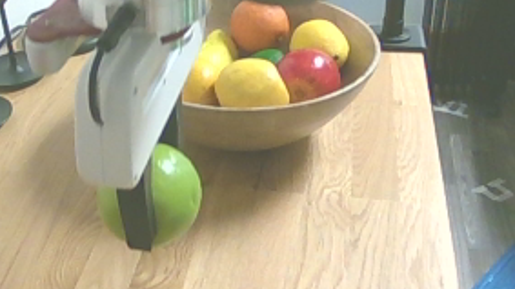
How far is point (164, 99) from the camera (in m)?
0.479
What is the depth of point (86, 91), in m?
0.406
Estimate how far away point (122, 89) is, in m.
0.402
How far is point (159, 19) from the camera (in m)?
0.435
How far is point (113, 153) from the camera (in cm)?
41.5
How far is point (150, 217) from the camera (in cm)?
51.1
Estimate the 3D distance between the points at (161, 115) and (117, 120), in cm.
7.0
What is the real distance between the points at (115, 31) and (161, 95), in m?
0.074
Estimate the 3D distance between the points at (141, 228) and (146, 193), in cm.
3.9
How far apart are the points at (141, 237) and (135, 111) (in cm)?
15.2
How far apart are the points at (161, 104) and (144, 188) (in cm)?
6.3
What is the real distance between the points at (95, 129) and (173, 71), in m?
0.102
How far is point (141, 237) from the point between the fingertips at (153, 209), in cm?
3.7
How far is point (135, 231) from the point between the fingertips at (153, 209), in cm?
3.9
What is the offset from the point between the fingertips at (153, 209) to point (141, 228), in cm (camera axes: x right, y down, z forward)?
-0.8, 0.6, -4.1
